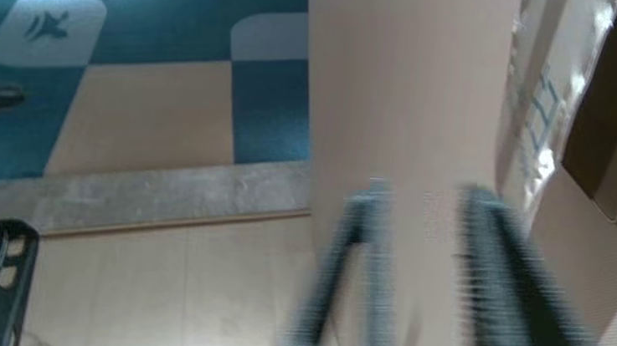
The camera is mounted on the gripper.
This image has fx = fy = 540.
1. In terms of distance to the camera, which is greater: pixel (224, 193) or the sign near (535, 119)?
pixel (224, 193)
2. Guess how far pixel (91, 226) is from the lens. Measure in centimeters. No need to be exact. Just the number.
144
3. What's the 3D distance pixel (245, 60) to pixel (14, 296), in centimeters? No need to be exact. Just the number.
161
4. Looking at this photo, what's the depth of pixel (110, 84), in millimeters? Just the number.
2018
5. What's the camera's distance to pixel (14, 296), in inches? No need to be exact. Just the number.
25
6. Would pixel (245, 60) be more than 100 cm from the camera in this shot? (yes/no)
yes
